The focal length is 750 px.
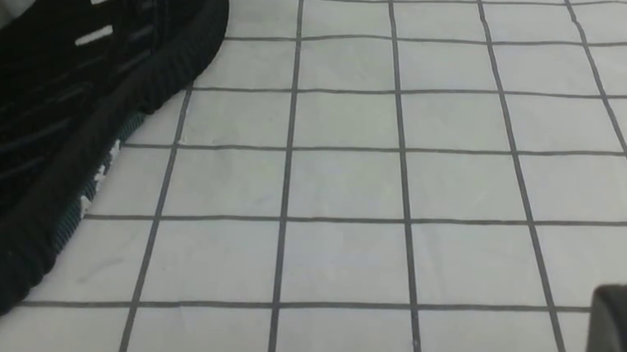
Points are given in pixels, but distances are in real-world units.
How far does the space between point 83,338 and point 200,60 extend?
134mm

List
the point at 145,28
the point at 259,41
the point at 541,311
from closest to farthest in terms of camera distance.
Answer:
the point at 541,311, the point at 145,28, the point at 259,41

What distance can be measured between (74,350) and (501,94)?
0.191 m

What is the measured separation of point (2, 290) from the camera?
233 millimetres

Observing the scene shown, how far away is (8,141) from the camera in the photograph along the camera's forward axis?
0.237 m

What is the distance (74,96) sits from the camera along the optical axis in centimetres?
25.5

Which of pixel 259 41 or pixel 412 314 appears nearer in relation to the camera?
pixel 412 314

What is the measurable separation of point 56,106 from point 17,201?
0.035 meters

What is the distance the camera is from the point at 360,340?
228 millimetres

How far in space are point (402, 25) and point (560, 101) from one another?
0.084 metres

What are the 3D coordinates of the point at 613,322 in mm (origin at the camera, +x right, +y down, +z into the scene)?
(41, 20, 103)

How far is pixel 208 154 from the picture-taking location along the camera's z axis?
0.946 ft

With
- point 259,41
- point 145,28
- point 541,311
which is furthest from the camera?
point 259,41

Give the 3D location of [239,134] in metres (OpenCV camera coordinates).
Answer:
(-0.029, -0.017, 0.297)

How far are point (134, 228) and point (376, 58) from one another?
133 millimetres

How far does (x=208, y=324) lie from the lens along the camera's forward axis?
0.766ft

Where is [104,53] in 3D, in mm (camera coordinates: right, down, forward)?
(-74, -44, 269)

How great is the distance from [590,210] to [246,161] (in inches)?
4.99

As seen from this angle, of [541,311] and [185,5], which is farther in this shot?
[185,5]

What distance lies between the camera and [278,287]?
0.795ft

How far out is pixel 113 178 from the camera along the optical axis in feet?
0.920

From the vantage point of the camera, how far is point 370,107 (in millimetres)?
306

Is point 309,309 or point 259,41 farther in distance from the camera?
point 259,41
